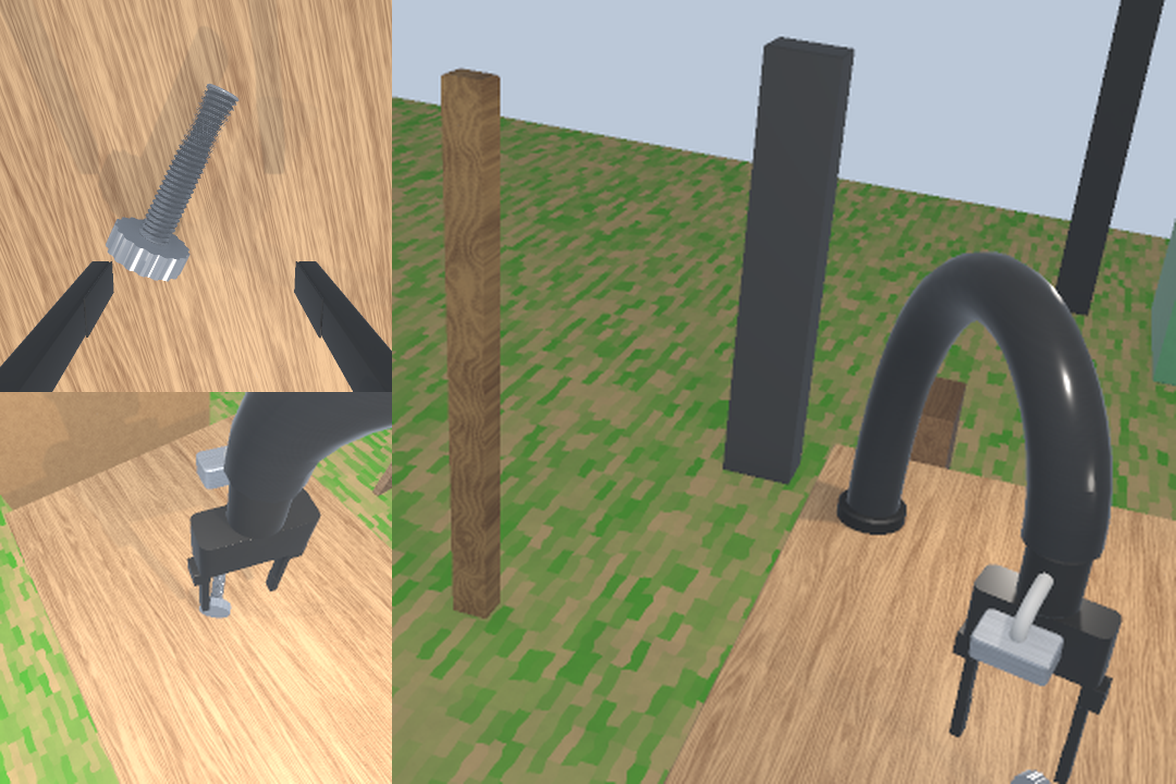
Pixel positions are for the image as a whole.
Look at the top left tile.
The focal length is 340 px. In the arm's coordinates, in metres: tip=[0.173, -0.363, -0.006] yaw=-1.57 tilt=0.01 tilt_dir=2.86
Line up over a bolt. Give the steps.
Bolt: at (171, 200)
Spot straight below the gripper: (204, 241)
Gap right in the image ~ -0.018 m
Gap up in the image ~ 0.035 m
Image right, in the arm's axes = (cos(yaw), sin(yaw)) = (cos(-1.57), sin(-1.57)) = (0.001, -1.000)
Image up, in the arm's axes = (-sin(yaw), cos(yaw)) = (1.000, 0.001)
Move = gap right * image right + gap up * image up = -0.018 * (0.001, -1.000) + 0.035 * (1.000, 0.001) = (0.035, 0.018) m
New position = tip + move = (0.173, -0.363) + (0.035, 0.018) = (0.208, -0.345) m
Length of the move = sqrt(0.035**2 + 0.018**2) = 0.039 m
Lined up already (within 0.02 m)? 0.039 >= 0.02, so no
